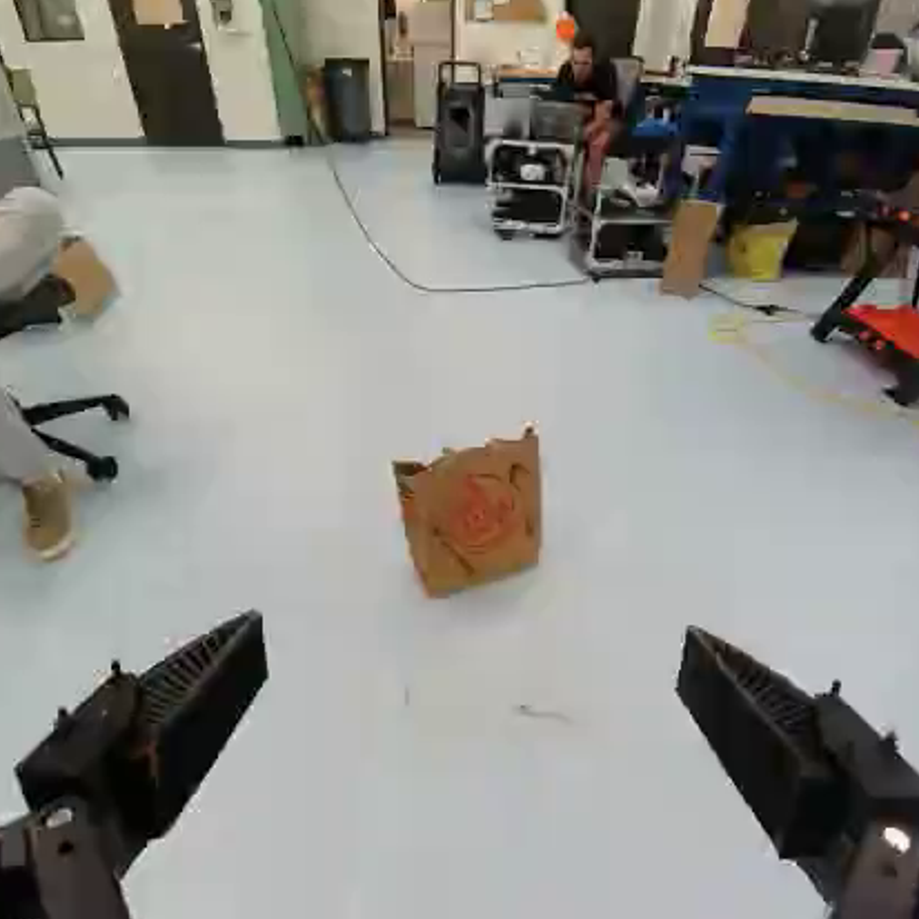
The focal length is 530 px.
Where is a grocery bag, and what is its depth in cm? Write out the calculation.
Position in the image: (472, 517)
Opposite edges: (406, 533), (540, 495)
Size in pixels = √((540 - 406)² + (533 - 495)²) = 139 px
Actual size ≈ 33.3 cm
Depth = focal length × actual size / size in pixels = 530 × 33.3 / 139 = 127.0 cm
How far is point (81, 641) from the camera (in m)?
1.154
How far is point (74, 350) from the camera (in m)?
2.239
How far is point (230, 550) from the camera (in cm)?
138.6
